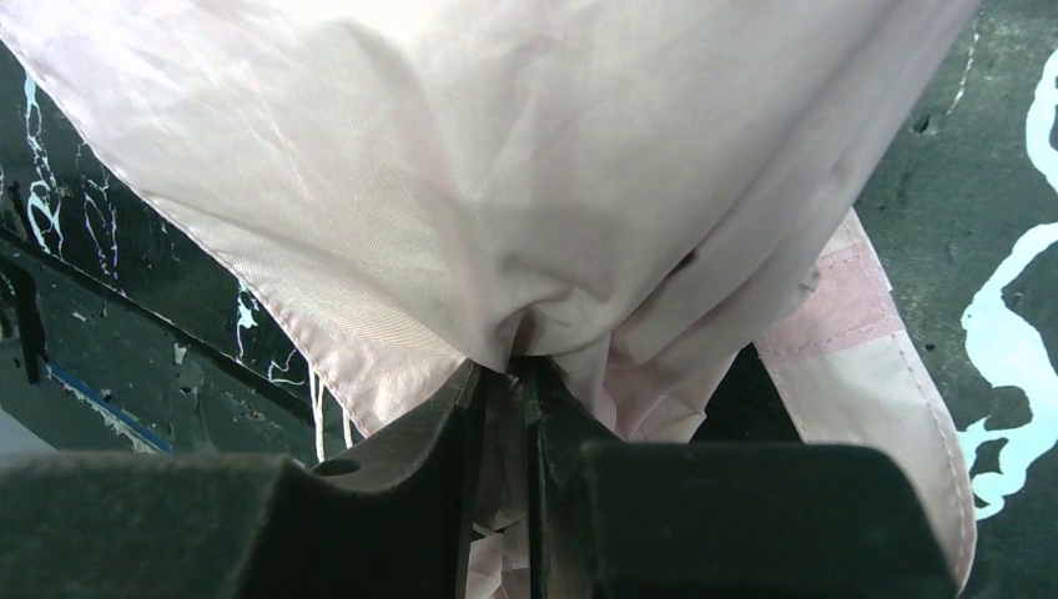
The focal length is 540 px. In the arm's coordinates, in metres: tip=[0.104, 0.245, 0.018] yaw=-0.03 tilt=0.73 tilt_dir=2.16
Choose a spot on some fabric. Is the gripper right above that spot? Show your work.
Fabric: pixel (487, 180)
Spot straight below the gripper: (516, 357)
Offset right in the picture ≈ 0.004 m
Offset up in the picture ≈ 0.052 m
Picture right, in the arm's axes = (cos(yaw), sin(yaw)) = (cos(-0.03), sin(-0.03)) = (1.000, -0.030)
Picture up, in the arm's axes = (-sin(yaw), cos(yaw)) = (0.030, 1.000)
Move = offset right × picture right + offset up × picture up = 0.004 × (1.000, -0.030) + 0.052 × (0.030, 1.000) = (0.006, 0.052) m
Target = tip + move = (0.104, 0.245) + (0.006, 0.052) = (0.110, 0.297) m
Length of the move = √(0.006² + 0.052²) = 0.052 m
Lined up (within 0.02 m)? 0.052 ≥ 0.02, so no
